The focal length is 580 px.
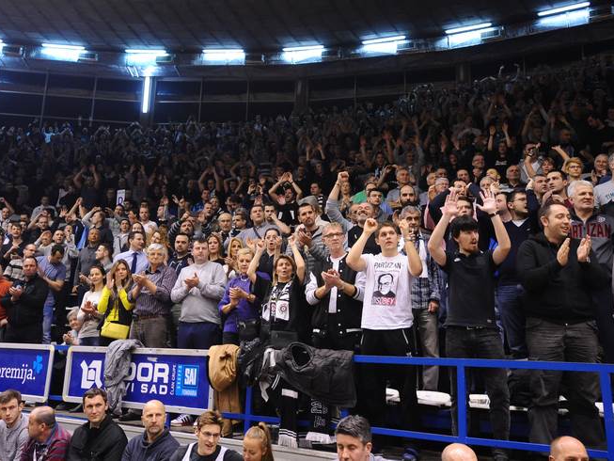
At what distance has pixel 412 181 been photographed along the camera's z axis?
8780mm

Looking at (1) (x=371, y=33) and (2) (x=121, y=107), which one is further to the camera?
(2) (x=121, y=107)

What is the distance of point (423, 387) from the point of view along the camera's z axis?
5.09 m

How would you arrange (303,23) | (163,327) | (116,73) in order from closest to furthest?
(163,327), (303,23), (116,73)

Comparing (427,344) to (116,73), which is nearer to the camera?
(427,344)

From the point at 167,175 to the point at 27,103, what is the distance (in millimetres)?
10406

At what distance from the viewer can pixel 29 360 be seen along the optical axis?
639cm

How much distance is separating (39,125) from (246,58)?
7746 mm

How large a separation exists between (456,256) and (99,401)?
343cm

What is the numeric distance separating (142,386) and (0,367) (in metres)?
2.15

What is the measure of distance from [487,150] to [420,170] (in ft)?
4.16

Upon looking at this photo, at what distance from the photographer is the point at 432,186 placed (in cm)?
695

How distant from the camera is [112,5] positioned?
16.2m

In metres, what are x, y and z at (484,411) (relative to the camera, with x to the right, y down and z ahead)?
(1.46, 1.49, 4.83)

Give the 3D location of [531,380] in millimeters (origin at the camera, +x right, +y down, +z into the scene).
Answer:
(1516, 1014, 3974)

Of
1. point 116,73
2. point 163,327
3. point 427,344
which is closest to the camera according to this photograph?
point 427,344

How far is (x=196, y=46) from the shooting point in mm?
18875

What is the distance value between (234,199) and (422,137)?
3.89 m

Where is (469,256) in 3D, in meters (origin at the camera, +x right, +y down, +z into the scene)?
(1.27, 0.20, 4.56)

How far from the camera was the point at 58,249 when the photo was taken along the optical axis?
8.49 m

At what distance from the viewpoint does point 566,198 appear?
5.71m

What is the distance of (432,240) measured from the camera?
4.54 metres

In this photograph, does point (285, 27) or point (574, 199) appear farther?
point (285, 27)
